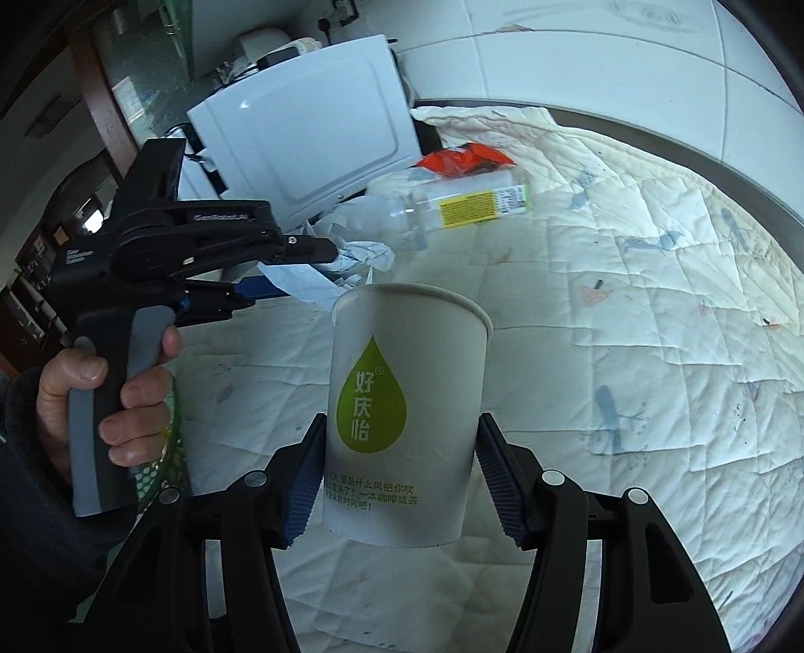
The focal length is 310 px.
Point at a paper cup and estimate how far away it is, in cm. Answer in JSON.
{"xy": [407, 402], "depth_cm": 9.3}
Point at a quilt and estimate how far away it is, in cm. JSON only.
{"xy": [628, 352], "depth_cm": 18.1}
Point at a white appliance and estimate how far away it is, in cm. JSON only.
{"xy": [312, 146], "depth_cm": 35.4}
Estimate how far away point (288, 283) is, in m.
0.206
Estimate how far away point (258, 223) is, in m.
0.137
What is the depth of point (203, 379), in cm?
27.9
